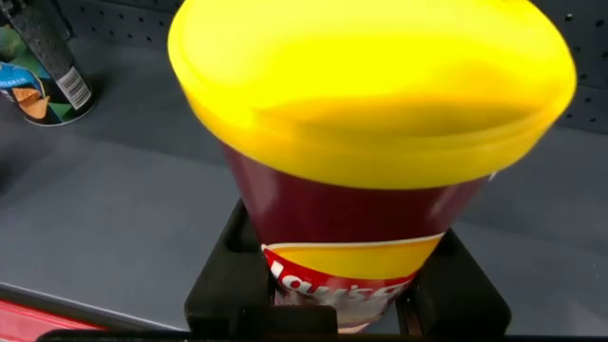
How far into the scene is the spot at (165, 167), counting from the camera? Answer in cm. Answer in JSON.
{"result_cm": 28.8}
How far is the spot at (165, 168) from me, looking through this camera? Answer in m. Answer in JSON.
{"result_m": 0.287}
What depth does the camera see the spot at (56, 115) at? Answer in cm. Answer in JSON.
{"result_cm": 29.7}
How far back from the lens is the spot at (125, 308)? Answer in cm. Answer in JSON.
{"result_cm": 21.0}
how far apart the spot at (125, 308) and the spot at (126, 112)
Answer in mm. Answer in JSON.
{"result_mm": 206}
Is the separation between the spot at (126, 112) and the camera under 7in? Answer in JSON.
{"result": false}
